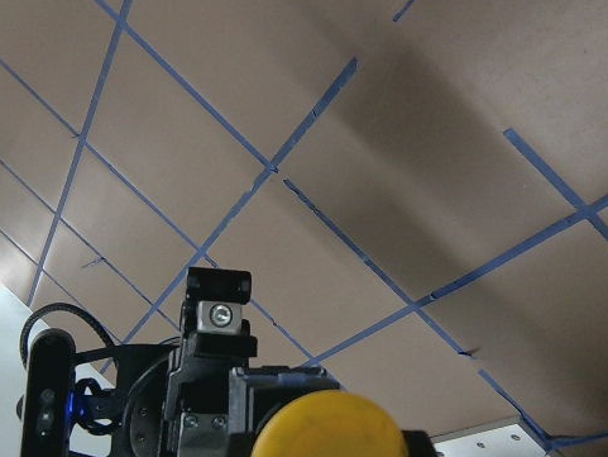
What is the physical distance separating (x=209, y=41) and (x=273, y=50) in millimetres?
82

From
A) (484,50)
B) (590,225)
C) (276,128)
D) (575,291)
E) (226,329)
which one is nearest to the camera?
(226,329)

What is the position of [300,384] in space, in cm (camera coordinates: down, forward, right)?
(5.2, 19.4, -0.1)

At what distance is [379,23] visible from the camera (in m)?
0.525

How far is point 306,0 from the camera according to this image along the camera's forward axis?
54.9 centimetres

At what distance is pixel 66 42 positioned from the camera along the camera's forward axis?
2.482ft

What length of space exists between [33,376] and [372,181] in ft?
1.344

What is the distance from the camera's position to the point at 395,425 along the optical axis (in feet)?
0.462

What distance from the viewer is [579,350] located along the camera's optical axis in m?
0.621

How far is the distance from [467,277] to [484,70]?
9.23 inches

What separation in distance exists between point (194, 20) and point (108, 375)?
1.324 ft

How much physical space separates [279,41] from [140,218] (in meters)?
0.430

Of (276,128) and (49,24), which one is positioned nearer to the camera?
(276,128)

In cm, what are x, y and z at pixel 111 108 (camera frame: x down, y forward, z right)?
(-16.1, 78.7, -25.7)

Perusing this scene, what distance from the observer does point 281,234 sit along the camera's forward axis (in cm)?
76.0

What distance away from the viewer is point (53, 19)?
2.444 ft

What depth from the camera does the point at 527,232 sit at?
1.871 feet

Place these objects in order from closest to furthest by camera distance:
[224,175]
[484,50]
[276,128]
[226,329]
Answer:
[226,329] < [484,50] < [276,128] < [224,175]

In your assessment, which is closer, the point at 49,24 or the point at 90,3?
the point at 90,3

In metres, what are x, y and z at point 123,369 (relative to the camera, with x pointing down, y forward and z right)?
(0.077, 0.317, -0.099)

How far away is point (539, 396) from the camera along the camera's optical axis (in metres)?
0.691

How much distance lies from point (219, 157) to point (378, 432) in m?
0.625

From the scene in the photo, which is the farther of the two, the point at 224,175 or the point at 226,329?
the point at 224,175
